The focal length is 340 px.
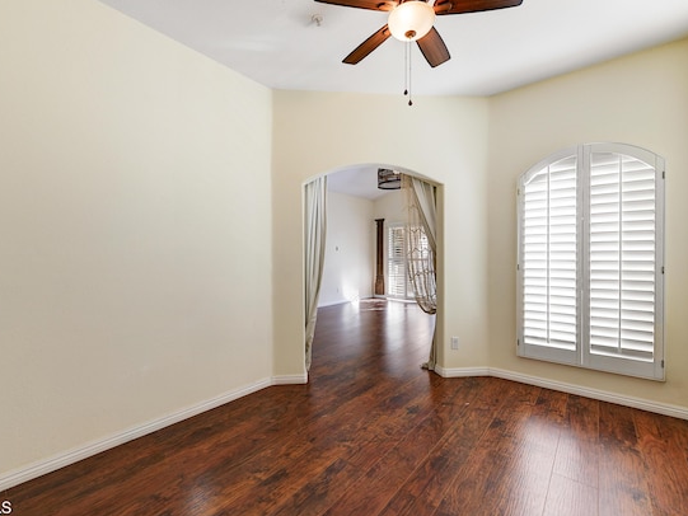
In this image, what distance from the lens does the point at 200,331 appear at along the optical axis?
9.09ft

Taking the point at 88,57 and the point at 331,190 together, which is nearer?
the point at 88,57

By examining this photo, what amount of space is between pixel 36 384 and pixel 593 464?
11.2 feet

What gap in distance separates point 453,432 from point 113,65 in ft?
11.7

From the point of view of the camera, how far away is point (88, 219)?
2113mm

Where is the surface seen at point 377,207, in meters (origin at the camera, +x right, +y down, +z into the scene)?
(1.00, -1.58, 10.66)

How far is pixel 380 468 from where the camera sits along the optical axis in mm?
2065

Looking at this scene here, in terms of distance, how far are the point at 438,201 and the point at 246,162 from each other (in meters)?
2.03

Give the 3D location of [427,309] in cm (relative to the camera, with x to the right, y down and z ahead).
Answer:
(107, 67, 439)

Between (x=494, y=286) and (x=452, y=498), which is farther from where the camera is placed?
(x=494, y=286)

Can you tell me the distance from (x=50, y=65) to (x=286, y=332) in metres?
2.70

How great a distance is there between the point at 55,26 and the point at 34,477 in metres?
2.72

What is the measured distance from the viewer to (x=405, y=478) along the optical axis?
197cm

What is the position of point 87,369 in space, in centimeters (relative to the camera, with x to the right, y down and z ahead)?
(-169, 73, 210)

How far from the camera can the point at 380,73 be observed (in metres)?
3.07

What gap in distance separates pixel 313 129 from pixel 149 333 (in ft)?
7.85

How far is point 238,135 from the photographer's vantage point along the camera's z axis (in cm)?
309

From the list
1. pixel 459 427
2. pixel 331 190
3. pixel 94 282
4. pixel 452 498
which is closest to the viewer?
pixel 452 498

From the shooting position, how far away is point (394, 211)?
33.5 feet

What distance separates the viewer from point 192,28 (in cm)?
245

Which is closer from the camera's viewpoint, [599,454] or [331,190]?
[599,454]

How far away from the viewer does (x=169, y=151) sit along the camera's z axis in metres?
2.57

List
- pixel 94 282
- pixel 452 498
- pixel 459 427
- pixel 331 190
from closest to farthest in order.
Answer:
pixel 452 498, pixel 94 282, pixel 459 427, pixel 331 190
